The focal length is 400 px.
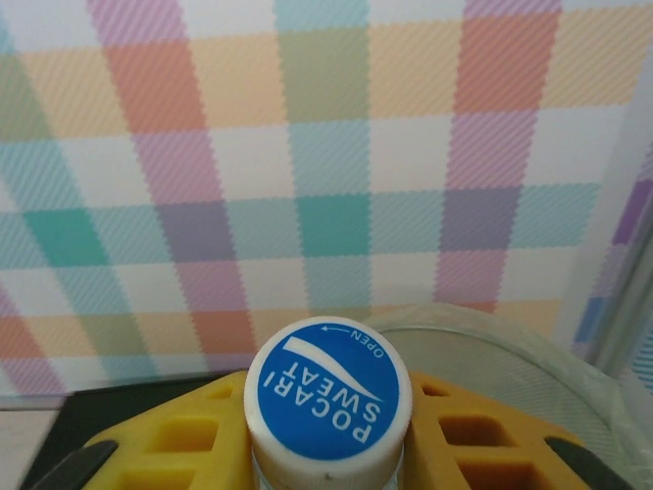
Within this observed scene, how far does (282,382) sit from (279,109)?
386 millimetres

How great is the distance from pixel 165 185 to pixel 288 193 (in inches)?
5.69

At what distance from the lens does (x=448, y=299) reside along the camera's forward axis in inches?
21.88

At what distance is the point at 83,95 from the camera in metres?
0.416

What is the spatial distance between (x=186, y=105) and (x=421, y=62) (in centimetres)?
24.4

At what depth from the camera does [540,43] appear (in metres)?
0.378

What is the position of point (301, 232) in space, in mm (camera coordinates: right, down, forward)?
(-25, -18, 502)

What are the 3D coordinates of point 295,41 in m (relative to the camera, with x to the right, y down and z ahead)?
(-0.025, -0.197, 0.383)

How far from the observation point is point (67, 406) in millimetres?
575

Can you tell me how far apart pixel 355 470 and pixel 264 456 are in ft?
0.052

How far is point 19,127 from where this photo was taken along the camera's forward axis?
1.434 feet

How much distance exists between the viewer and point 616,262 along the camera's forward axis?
51.5 centimetres

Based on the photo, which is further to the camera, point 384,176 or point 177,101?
point 384,176

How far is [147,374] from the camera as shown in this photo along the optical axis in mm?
657

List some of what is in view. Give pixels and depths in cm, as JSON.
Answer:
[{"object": "blue-capped bottle", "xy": [327, 404], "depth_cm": 7.1}]

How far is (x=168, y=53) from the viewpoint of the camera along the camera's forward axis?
0.392 meters

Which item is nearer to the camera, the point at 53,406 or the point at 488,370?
the point at 488,370

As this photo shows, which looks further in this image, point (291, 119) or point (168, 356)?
point (168, 356)
